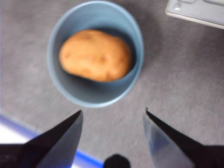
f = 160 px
Query: What's the depth of the potato at column 95, row 55 in this frame?
[A] 17.6 cm
[B] 56.9 cm
[C] 31.6 cm
Result: A
Query: What's the depth of the point at column 191, row 66 in this frame?
[A] 11.5 cm
[B] 35.6 cm
[C] 20.2 cm
Result: C
Query: What's the depth of the point at column 17, row 51 in this frame?
[A] 19.7 cm
[B] 28.0 cm
Result: B
Query: What's the depth of the point at column 110, row 113 in this frame?
[A] 52.7 cm
[B] 115.1 cm
[C] 24.1 cm
[D] 11.1 cm
Result: C
Query: What's the depth of the point at column 27, row 50 in this frame?
[A] 27.4 cm
[B] 38.8 cm
Result: A
Query: What's the depth of the point at column 43, row 151 in this frame?
[A] 6.9 cm
[B] 10.2 cm
[C] 3.2 cm
[D] 4.7 cm
Result: A
